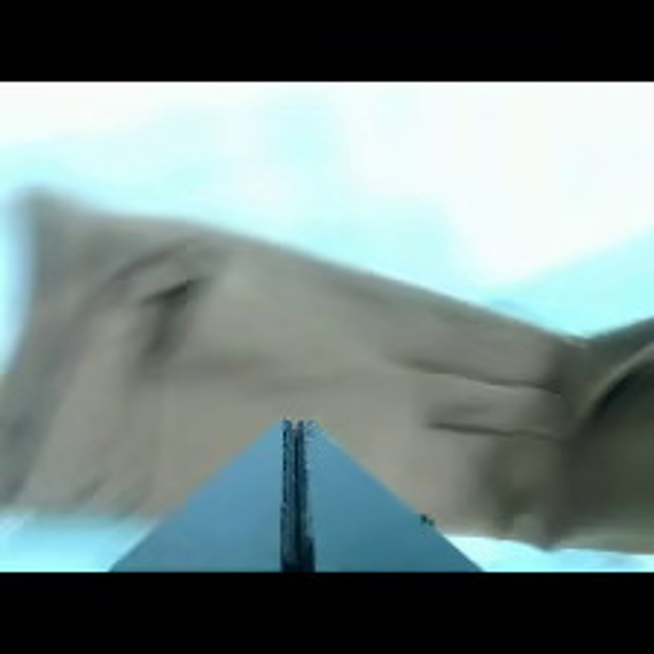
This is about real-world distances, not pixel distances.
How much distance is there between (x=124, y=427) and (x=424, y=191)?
0.24 meters

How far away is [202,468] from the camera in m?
0.39

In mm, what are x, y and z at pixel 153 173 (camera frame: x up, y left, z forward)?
(83, 76, 353)

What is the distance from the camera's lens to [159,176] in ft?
1.16

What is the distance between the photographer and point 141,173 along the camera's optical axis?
0.35m

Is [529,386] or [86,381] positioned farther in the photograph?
[529,386]

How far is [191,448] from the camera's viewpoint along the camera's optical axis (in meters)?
0.38

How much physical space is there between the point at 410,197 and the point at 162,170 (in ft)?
0.55

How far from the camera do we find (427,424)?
0.47 meters

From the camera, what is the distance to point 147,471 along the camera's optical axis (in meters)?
0.37

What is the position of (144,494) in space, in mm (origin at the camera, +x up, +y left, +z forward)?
(-84, 85, 374)

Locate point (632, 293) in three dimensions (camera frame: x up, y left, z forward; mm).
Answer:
(38, -274, 587)

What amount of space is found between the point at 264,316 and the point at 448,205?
155 mm

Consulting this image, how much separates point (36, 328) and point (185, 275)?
7.9 cm

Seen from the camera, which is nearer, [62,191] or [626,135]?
[62,191]

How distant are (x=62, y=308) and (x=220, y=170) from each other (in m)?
0.11

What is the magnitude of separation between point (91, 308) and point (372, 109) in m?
0.20

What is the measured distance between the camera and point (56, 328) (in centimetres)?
33.9

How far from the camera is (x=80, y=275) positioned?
0.34 m

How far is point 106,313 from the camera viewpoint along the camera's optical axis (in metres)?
0.35

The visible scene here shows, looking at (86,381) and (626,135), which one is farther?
(626,135)
